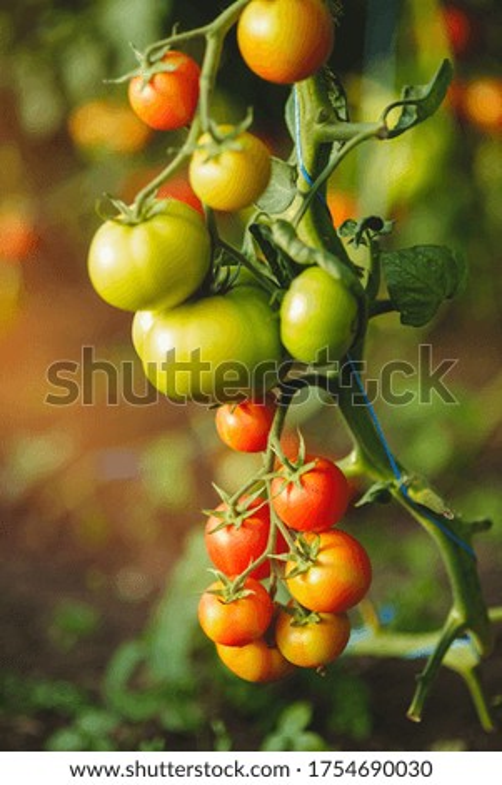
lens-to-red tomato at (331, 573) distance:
29 inches
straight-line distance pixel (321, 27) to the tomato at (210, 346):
6 inches
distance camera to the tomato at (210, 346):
27 inches
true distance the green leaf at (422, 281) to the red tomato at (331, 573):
6 inches
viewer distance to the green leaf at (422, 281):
30 inches
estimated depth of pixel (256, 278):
28 inches
